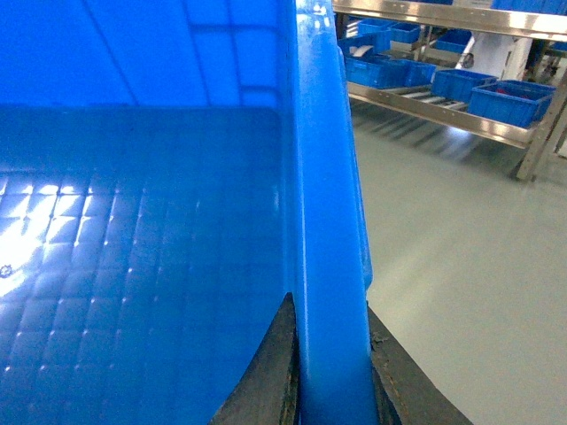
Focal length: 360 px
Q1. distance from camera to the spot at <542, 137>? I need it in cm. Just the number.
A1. 180.0

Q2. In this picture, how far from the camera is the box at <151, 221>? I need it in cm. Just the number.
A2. 26.4

